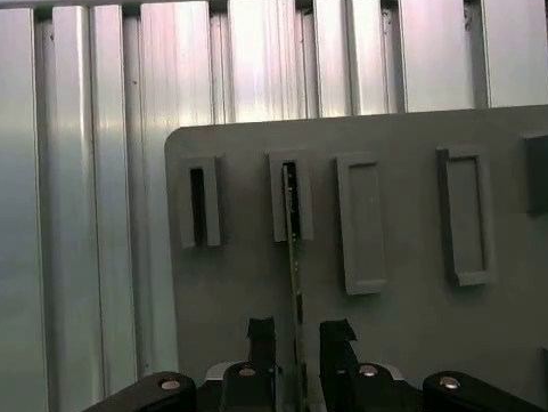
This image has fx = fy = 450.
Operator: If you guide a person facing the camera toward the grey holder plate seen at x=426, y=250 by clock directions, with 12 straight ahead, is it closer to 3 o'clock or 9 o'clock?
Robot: 9 o'clock.
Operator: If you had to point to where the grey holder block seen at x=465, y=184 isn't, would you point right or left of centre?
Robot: Left.
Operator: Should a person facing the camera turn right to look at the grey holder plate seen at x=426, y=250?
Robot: No.
